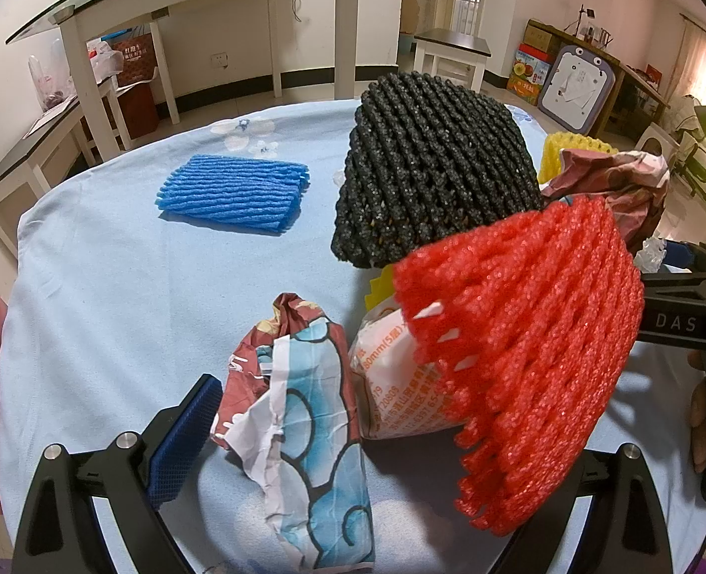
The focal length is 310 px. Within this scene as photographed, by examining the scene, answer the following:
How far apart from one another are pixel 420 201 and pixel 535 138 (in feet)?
0.877

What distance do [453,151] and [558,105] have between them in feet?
8.377

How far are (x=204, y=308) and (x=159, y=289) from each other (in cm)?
3.2

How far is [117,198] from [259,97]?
167.0 centimetres

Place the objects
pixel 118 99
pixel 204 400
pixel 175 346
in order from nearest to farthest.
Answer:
pixel 204 400 < pixel 175 346 < pixel 118 99

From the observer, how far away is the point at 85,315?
12.3cm

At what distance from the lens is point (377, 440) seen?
106mm

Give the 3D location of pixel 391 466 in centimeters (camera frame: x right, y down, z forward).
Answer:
(1.5, 6.6, 10.0)

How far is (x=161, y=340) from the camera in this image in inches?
4.87

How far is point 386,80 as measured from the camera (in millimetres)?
115

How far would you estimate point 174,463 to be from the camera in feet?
0.214

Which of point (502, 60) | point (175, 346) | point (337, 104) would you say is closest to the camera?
point (175, 346)

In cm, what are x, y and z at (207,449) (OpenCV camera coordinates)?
(-5.6, 6.3, 9.8)

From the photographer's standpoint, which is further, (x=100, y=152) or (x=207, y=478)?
(x=100, y=152)

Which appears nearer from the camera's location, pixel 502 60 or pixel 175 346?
pixel 175 346

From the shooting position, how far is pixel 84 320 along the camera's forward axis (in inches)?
4.81

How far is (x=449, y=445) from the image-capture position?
10.5 cm

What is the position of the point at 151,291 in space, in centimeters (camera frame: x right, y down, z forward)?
(-10.6, 0.2, 13.8)

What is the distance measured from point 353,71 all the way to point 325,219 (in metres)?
0.662

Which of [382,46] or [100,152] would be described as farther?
[382,46]

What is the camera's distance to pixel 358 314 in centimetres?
13.8

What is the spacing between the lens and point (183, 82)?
1242 mm

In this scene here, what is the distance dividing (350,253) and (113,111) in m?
1.682
